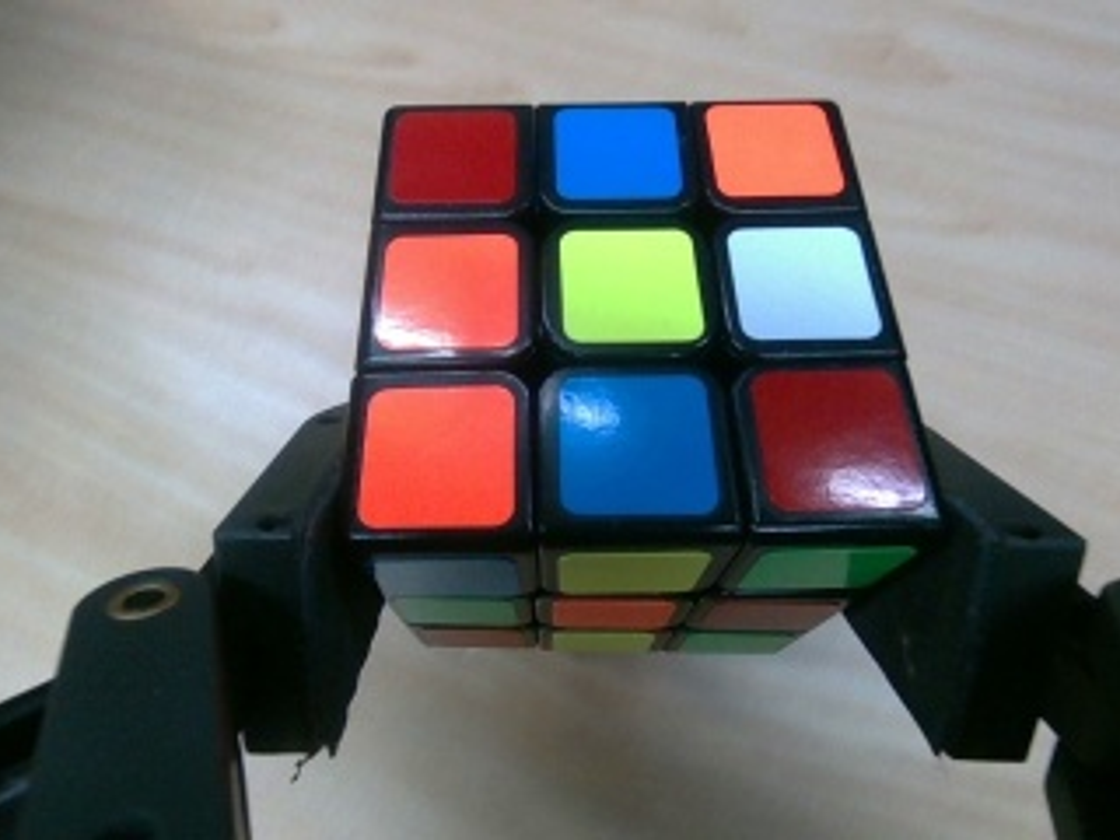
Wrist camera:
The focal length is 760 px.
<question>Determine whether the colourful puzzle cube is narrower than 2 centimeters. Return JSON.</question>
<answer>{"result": false}</answer>
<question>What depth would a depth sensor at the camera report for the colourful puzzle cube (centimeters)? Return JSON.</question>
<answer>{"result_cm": 7.0}</answer>
